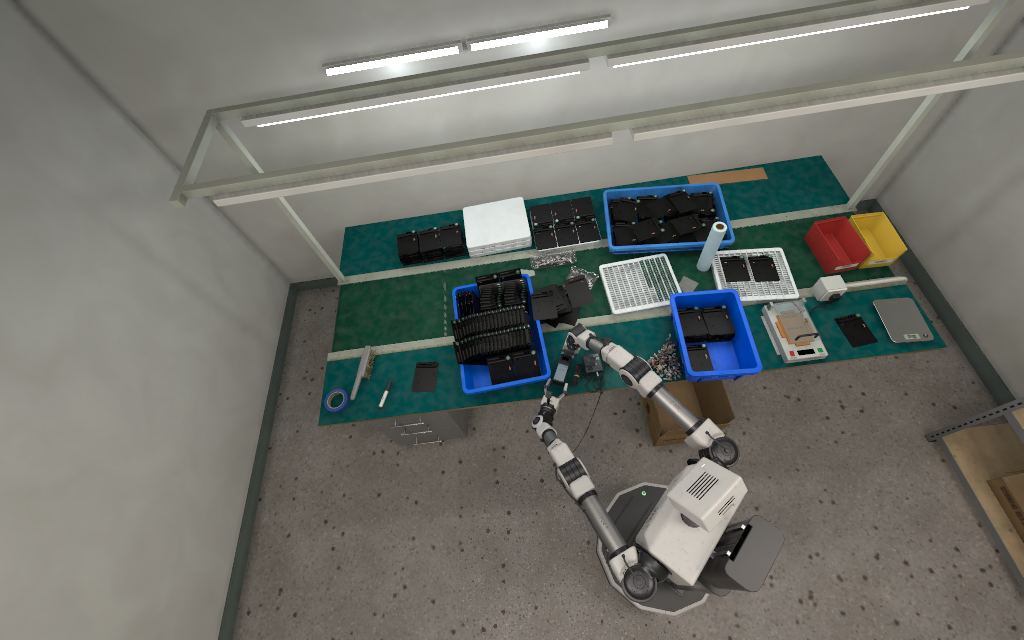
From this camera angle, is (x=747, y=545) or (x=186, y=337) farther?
(x=186, y=337)

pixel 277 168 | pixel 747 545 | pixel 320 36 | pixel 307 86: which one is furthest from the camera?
pixel 277 168

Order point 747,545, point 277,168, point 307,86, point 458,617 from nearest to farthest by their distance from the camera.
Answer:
point 747,545, point 307,86, point 458,617, point 277,168

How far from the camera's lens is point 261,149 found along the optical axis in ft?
7.679

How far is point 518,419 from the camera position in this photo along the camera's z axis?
272.1 centimetres

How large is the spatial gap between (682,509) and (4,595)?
7.012 ft

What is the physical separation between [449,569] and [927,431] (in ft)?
8.910

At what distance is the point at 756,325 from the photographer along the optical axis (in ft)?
6.692

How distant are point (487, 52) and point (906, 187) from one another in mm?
2812

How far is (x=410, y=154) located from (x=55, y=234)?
5.100 feet

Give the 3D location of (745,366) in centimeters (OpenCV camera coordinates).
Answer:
(100.6, 20.0, 189.8)

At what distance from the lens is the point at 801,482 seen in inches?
93.21

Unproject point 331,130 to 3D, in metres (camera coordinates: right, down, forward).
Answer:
(-0.935, -0.982, 2.281)

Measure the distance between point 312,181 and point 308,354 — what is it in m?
2.081

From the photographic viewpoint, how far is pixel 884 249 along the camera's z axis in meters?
2.130

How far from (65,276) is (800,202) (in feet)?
11.158

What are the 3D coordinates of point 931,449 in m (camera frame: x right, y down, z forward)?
(2.260, 0.698, 2.372)

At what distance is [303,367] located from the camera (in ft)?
10.128

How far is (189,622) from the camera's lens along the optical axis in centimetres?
209.0

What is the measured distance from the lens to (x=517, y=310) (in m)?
2.060

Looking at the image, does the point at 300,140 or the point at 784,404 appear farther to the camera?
the point at 784,404

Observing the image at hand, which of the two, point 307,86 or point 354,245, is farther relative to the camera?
point 354,245

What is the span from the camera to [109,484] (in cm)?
180.6
